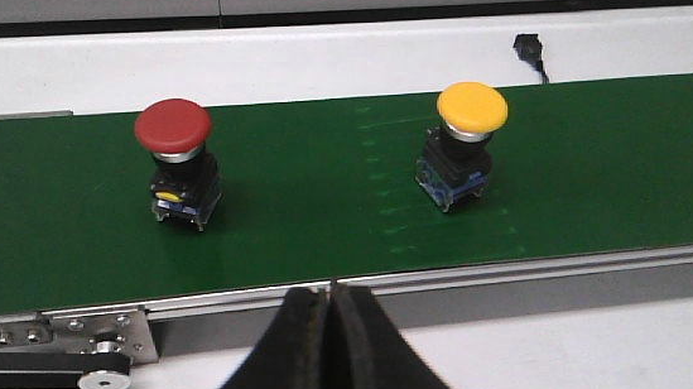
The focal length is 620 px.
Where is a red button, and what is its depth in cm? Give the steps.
Pixel: (173, 125)
Endpoints: (135, 126), (211, 126)
Apparent size = 211 - 135 = 76 px
True size ~ 3.8 cm
Distance from the camera = focal length * true size / apparent size = 620 * 3.8 / 76 = 31.0 cm
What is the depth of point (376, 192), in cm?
39.2
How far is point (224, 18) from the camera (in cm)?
60.0
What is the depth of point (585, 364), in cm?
39.8
